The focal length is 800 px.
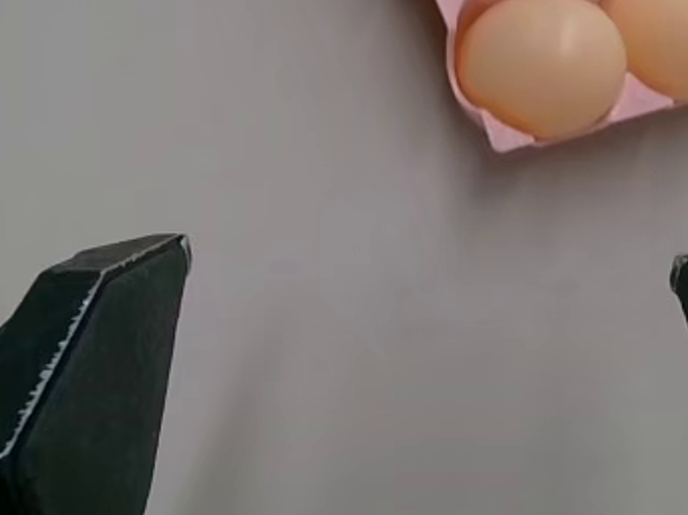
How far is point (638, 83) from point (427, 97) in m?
0.059

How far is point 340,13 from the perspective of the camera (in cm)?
23.2

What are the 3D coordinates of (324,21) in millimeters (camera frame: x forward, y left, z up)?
(229, 5, 69)

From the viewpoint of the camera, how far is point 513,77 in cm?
20.0

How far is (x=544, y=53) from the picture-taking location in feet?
0.647

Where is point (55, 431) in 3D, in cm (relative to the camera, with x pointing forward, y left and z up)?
(6.3, 2.2, -1.3)

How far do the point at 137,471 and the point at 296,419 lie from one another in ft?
0.345

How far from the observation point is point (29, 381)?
6.4cm

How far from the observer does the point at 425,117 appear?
0.741 ft

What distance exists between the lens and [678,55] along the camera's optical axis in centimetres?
20.9

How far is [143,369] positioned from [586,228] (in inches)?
6.47

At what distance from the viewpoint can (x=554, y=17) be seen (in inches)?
7.87

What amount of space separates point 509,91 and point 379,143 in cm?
3.9

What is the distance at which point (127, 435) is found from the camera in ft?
0.263

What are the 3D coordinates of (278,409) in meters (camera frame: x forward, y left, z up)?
(0.189, 0.015, -0.035)

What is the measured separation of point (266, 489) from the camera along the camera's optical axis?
18.3 centimetres
